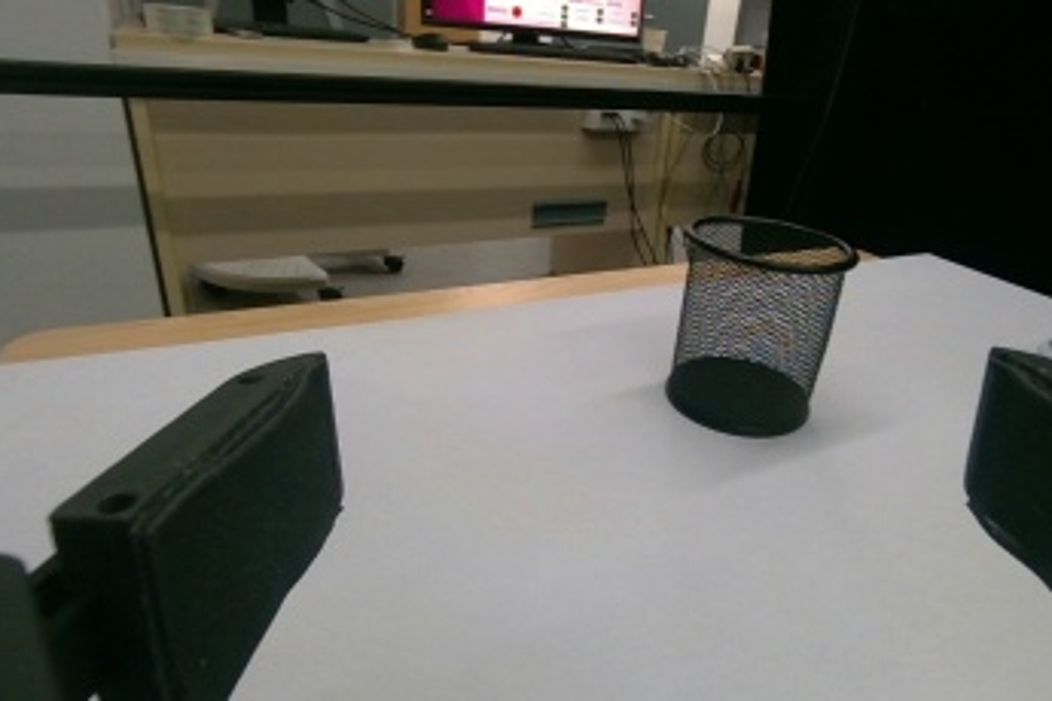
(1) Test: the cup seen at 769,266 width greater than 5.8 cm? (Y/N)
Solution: Y
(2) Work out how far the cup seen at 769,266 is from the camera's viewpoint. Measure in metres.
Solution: 0.314 m
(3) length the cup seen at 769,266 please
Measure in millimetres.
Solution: 122 mm
